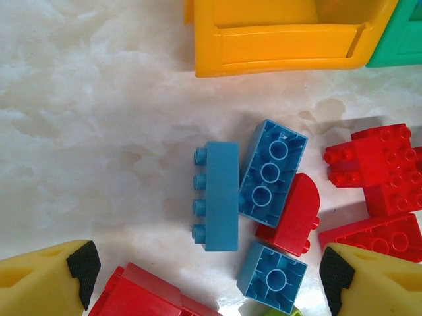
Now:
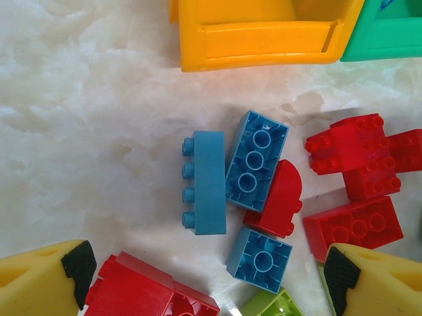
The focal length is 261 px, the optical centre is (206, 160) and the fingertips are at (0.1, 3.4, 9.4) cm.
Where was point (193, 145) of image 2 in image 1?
[206, 155]
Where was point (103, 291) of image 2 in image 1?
[109, 307]
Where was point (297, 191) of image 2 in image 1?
[315, 207]
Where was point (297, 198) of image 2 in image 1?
[314, 214]
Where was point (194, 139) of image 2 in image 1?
[206, 149]
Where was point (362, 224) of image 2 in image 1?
[384, 243]
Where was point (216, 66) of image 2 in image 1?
[232, 71]
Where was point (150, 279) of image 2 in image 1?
[157, 295]
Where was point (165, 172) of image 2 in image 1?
[175, 181]
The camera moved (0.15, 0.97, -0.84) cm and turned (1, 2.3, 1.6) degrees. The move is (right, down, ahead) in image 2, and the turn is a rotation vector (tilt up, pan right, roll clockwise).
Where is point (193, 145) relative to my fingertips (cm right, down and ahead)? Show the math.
In image 1: (206, 155)
Lens distortion: small
Without the rotation = (206, 155) rotated by (-1, -2.3, -1.6) degrees = (195, 160)
Disparity in y = 160 - 145 = 15 px
Pixels from centre = 160 - 160 = 0 px
Depth = (focal length * move down - pixels from centre * move ahead) / disparity = (261 * 0.97 - 0 * (-0.84)) / 15 = (253.17 - 0) / 15 = 253.17 / 15 = 16.9 cm
Right of the camera = (x - centre x) * depth / focal length = (193 - 206) * 16.9 / 261 = -0.8 cm
Down from the camera = (y - centre y) * depth / focal length = (145 - 160) * 16.9 / 261 = -1.0 cm
Offset = (right, down, depth) - fingertips = (-0.8, -1.0, 16.9) - (0.1, 3.4, 9.4) = (-0.9, -4.4, 7.5) cm
Between the fingers? no
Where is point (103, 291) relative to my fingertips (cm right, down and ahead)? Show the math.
In image 1: (109, 307)
Lens distortion: small
Without the rotation = (109, 307) rotated by (-1, -2.3, -1.6) degrees = (100, 318)
Disparity in y = 318 - 291 = 27 px
Pixels from centre = 318 - 160 = 158 px
Depth = (focal length * move down - pixels from centre * move ahead) / disparity = (261 * 0.97 - 158 * (-0.84)) / 27 = (253.17 - (-132.72)) / 27 = 385.89 / 27 = 14.3 cm
Right of the camera = (x - centre x) * depth / focal length = (103 - 206) * 14.3 / 261 = -5.6 cm
Down from the camera = (y - centre y) * depth / focal length = (291 - 160) * 14.3 / 261 = 7.2 cm
Offset = (right, down, depth) - fingertips = (-5.6, 7.2, 14.3) - (0.1, 3.4, 9.4) = (-5.7, 3.8, 4.9) cm
Between the fingers? no
